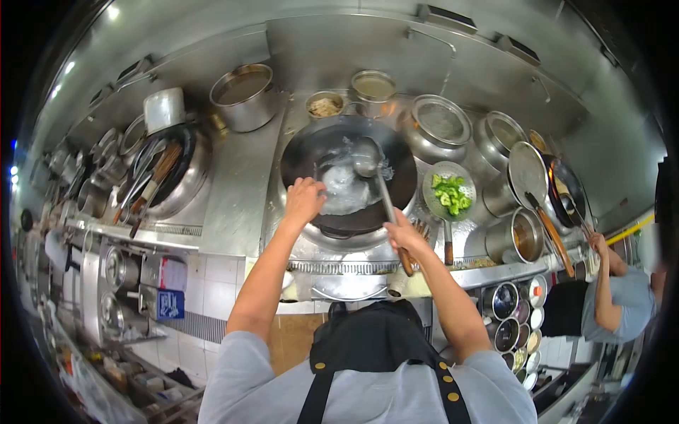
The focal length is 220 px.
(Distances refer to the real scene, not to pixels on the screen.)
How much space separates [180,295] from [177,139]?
1311 mm

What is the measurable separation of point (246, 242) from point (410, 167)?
0.647 meters

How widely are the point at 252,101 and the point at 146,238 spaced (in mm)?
902

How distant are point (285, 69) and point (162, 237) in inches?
44.58

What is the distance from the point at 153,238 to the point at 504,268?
169.9cm

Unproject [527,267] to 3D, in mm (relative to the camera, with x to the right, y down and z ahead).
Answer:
(871, 263, 722)

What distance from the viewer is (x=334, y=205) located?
2.383 feet

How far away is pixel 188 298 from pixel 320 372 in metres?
1.831

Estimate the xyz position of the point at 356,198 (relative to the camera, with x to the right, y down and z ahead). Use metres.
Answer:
(0.047, -0.047, 0.744)

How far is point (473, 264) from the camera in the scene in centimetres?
79.6

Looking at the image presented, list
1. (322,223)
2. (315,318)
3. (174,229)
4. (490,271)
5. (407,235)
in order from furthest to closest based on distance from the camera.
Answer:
(315,318) > (174,229) > (490,271) > (322,223) > (407,235)

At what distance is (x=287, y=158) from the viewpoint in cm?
73.3

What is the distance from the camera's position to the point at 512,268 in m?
0.735

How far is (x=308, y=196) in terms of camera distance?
49.9 centimetres

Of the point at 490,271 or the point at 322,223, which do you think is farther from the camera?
the point at 490,271

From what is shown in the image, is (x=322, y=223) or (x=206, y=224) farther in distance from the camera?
(x=206, y=224)

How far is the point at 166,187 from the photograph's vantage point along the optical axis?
2.500ft

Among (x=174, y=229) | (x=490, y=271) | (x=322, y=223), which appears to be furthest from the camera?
(x=174, y=229)

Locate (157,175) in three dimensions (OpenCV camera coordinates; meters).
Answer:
(-0.832, -0.165, 0.700)

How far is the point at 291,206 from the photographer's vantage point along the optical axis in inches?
19.27

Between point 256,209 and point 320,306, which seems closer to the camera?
point 256,209

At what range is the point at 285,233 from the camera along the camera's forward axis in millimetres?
445

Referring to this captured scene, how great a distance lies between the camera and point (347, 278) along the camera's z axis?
0.729 meters
